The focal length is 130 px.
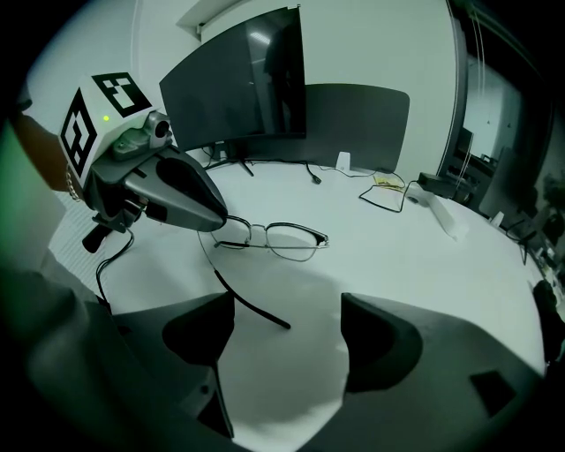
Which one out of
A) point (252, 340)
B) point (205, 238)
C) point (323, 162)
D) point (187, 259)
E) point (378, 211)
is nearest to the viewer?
point (252, 340)

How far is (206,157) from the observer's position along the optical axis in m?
0.588

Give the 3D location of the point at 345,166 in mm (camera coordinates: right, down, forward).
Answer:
(199, -201, 396)

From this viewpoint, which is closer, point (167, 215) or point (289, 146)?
point (167, 215)

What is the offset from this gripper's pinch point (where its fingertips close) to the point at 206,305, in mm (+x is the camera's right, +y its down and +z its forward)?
(-33, -13, -49)

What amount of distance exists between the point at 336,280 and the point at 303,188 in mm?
234

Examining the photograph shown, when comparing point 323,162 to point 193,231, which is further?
point 323,162

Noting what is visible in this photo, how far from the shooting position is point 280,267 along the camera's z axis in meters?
0.155

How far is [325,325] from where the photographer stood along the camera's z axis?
103 millimetres

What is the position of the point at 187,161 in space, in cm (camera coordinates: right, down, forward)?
(-11.9, -8.0, 13.3)

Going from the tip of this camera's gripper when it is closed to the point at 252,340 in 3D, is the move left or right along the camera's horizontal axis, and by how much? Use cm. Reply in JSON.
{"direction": "left", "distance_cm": 2.1}

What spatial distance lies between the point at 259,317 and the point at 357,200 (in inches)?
10.75

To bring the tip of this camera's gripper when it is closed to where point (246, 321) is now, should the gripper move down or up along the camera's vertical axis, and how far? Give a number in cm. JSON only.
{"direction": "down", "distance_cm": 3.6}

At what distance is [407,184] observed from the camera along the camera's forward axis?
326 millimetres

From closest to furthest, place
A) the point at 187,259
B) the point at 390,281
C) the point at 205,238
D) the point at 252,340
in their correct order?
1. the point at 252,340
2. the point at 390,281
3. the point at 187,259
4. the point at 205,238

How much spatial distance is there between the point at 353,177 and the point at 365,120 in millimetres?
175

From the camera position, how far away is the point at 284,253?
170mm

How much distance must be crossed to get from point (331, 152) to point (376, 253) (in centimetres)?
37.1

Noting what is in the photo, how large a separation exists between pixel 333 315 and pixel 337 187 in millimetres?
285

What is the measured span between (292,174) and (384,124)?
0.312 meters

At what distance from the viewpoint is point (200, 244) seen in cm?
18.9

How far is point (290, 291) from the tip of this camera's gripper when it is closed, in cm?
3.1

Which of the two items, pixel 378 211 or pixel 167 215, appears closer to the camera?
pixel 167 215

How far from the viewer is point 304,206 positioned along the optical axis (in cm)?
25.4

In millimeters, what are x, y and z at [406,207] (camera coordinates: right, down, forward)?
(271, -44, 237)

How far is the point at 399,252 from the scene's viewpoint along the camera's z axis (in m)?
0.155

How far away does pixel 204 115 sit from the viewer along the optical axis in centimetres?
35.8
